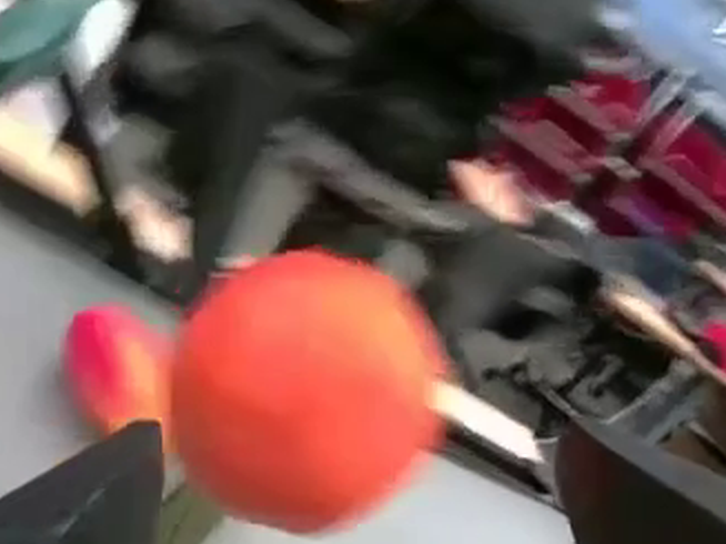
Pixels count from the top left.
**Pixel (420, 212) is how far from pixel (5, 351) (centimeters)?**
about 31.6 cm

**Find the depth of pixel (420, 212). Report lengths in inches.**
about 9.6 in

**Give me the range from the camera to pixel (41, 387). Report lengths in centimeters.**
about 42.7 cm

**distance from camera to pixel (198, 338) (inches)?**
about 5.9 in

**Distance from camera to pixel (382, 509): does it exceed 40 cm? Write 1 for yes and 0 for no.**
1

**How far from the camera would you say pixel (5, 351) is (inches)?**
about 17.0 in

